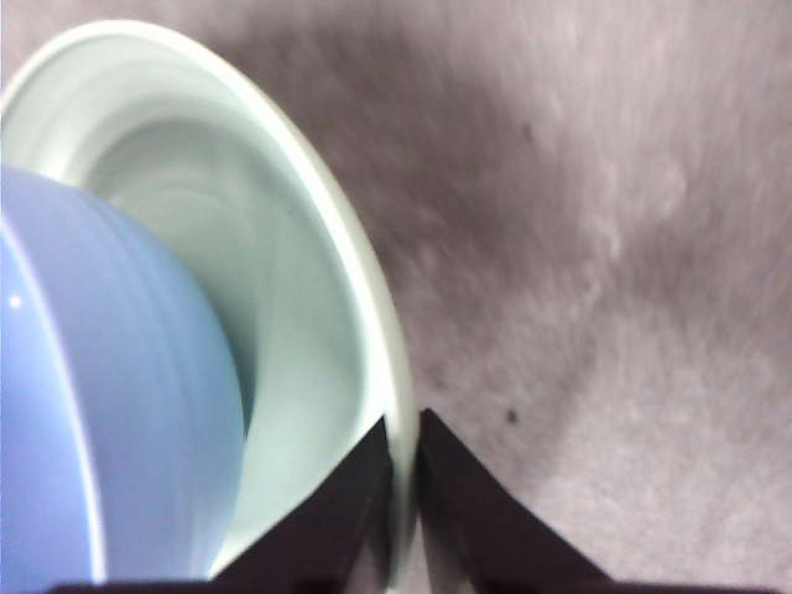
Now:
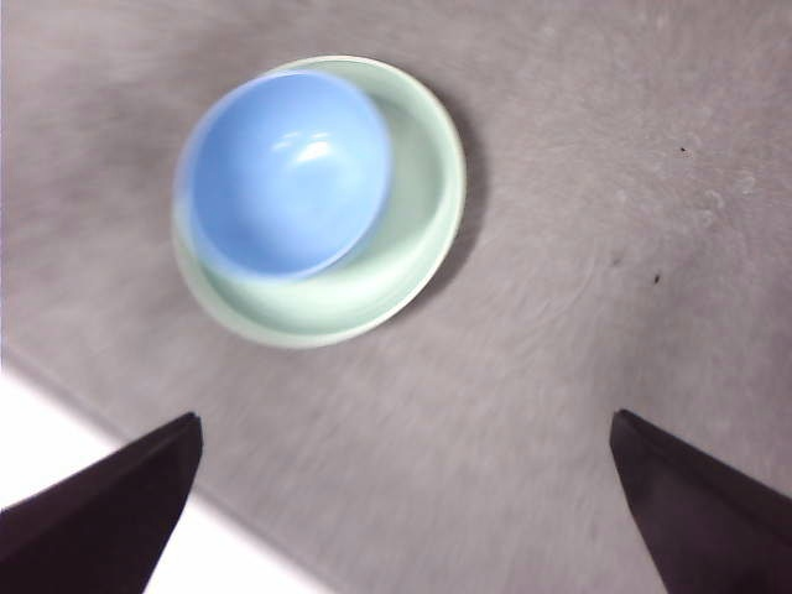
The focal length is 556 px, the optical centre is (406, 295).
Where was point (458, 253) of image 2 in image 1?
hidden
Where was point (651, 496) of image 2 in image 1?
on the gripper
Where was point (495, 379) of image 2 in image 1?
out of view
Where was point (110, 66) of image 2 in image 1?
out of view
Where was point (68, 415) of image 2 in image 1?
out of view
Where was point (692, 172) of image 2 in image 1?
[555, 191]
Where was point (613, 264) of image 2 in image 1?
[435, 397]
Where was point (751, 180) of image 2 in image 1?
[680, 188]
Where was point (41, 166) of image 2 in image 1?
out of view
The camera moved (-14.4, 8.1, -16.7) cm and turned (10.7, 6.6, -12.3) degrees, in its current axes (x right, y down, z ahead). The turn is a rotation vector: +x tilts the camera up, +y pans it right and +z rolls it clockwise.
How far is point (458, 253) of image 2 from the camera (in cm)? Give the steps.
Match in image 1: hidden, so can't triangulate
Estimated depth ~ 35.7 cm
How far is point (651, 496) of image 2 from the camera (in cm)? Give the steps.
Match in image 1: it moves with the camera, so can't triangulate
Estimated depth ~ 10.5 cm
